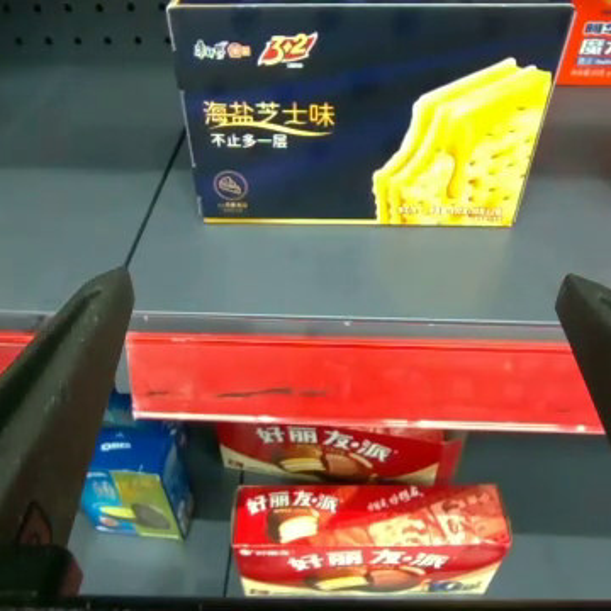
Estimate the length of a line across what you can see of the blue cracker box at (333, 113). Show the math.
True size ≈ 16.6 cm
Opposite edges: (184, 113), (545, 113)
Size in the image = 545 - 184 = 361 px
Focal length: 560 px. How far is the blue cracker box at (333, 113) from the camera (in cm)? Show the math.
Distance from the camera = focal length · true size / size in the image = 560 · 16.6 / 361 = 25.8 cm
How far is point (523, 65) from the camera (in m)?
0.238
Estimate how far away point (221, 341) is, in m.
0.242
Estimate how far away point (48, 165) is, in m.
0.350
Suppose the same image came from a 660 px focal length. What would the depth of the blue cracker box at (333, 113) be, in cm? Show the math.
Distance from the camera = focal length · true size / size in the image = 660 · 16.6 / 361 = 30.3 cm
